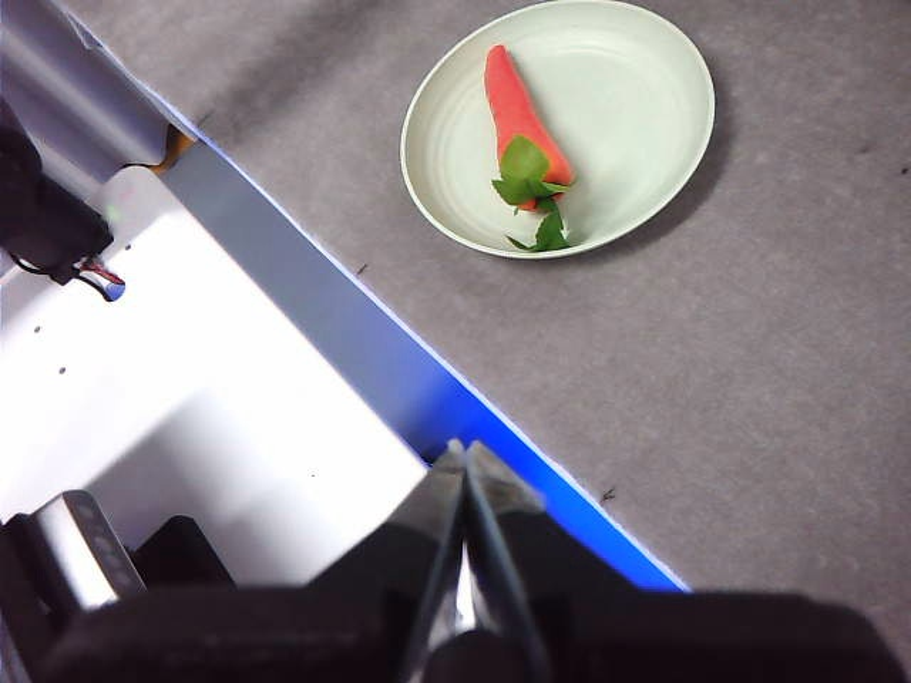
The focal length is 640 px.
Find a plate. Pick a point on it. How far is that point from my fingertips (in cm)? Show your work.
Where the fingertips would meet: pixel (466, 463), depth ≈ 13.4 cm
Plate: pixel (618, 81), depth ≈ 43.3 cm
Forward = object depth - fingertip depth = 43.3 - 13.4 = 29.9 cm
Right of the fingertips ≈ 10.2 cm
Down from the fingertips ≈ -19.9 cm
Straight-line distance = sqrt(forward^2 + right^2 + down^2) = sqrt(29.9^2 + 10.2^2 + (-19.9)^2) = 37.3 cm
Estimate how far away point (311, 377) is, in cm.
41.2
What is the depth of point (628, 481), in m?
0.341
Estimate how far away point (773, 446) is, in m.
0.328
